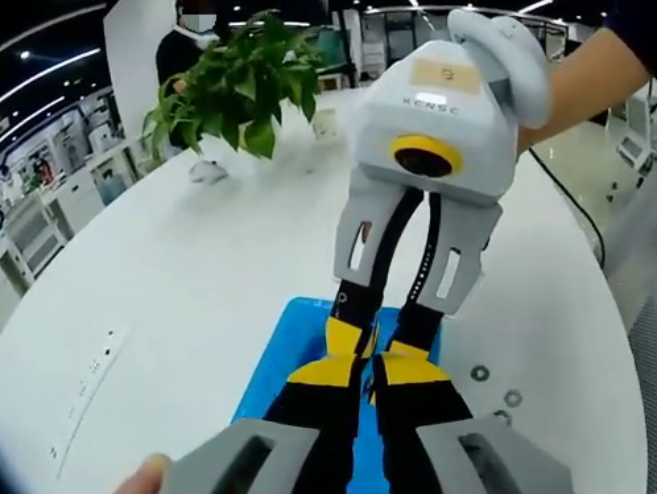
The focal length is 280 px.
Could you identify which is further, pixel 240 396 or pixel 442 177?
pixel 240 396

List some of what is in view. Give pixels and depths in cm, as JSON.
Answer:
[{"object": "potted plant", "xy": [243, 83], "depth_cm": 37.4}]

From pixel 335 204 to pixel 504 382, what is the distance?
1.144 feet

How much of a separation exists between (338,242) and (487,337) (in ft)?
0.57

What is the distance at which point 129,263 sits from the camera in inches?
16.49

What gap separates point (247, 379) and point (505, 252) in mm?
320

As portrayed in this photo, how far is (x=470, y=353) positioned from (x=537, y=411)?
0.09m

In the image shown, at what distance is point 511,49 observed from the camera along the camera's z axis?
69mm

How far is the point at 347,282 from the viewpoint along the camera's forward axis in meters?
0.15

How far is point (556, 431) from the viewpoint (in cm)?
12.7

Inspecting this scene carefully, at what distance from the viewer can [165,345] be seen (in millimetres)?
273

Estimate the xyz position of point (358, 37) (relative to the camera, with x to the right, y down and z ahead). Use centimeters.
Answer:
(52.8, -484.9, 514.8)

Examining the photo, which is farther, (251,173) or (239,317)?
(251,173)

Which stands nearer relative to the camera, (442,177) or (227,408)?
(442,177)

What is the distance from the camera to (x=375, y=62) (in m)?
5.45

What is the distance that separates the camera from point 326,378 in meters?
0.09

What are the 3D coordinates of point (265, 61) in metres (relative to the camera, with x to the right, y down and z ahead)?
(-0.119, -0.312, 0.395)

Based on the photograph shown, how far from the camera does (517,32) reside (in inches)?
2.58
